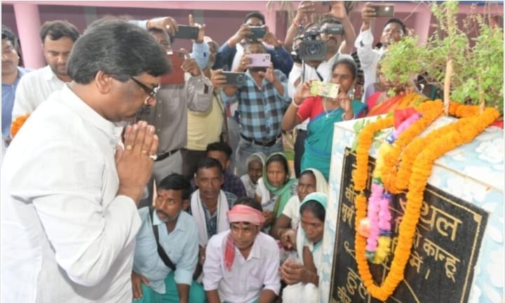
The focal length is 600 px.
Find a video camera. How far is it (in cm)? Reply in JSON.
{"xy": [314, 43], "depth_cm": 327.7}
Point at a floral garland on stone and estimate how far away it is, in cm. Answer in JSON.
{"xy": [415, 179], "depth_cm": 187.6}
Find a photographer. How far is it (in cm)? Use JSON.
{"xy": [177, 104], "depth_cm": 323.4}
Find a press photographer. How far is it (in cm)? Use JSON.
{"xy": [318, 58], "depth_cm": 329.4}
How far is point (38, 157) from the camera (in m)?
1.790
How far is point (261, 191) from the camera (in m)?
3.437
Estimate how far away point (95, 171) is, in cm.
186.8
